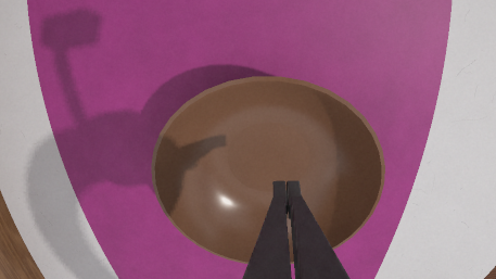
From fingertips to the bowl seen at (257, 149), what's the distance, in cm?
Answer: roughly 8.5cm
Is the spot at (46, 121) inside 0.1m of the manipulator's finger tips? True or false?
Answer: false
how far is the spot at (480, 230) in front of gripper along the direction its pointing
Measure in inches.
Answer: roughly 3.2in
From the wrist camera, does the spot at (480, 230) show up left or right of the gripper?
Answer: right
